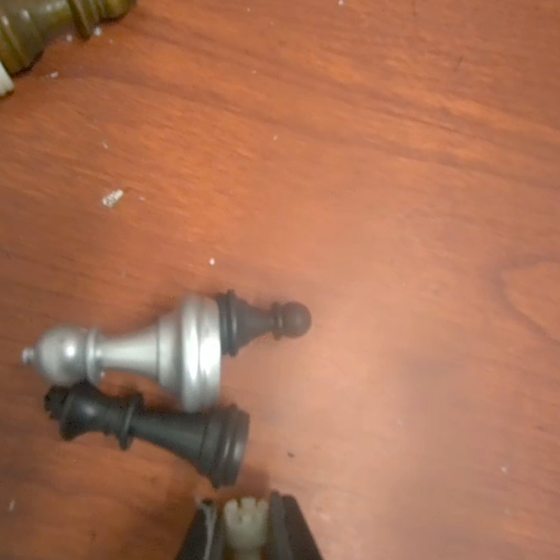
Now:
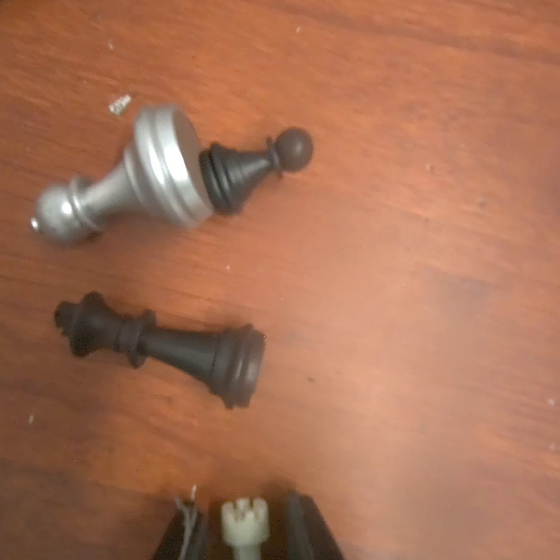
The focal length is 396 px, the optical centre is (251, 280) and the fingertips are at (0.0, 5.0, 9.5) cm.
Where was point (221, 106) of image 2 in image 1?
[206, 201]
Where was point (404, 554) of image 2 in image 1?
out of view
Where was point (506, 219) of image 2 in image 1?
[457, 305]
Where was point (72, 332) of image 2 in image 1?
[63, 417]
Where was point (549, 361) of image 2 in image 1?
[501, 432]
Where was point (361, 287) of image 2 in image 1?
[335, 367]
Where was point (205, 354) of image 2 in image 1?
[194, 435]
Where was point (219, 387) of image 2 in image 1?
[207, 468]
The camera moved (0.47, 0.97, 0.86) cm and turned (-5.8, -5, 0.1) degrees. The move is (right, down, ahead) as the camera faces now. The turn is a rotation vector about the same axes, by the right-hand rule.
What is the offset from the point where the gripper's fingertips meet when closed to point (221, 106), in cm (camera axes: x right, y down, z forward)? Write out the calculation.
Match in image 1: (206, 201)
Lens distortion: small, but non-square pixels can throw off triangulation
Depth: about 10.0 cm
Right of the camera: about -0.8 cm
Down from the camera: about -4.1 cm
Offset = (right, down, depth) - fingertips = (-0.8, -4.1, 10.0) - (0.0, 5.0, 9.5) = (-0.8, -9.1, 0.5) cm
If I closed now, would that point be between the fingertips? no
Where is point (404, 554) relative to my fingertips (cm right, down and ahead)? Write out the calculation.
Match in image 1: out of view, so can't triangulate
Depth: about 10.0 cm
Right of the camera: about 3.9 cm
Down from the camera: about 6.5 cm
Offset = (right, down, depth) - fingertips = (3.9, 6.5, 10.0) - (0.0, 5.0, 9.5) = (3.9, 1.5, 0.5) cm
If I closed now, would that point be between the fingertips? maybe
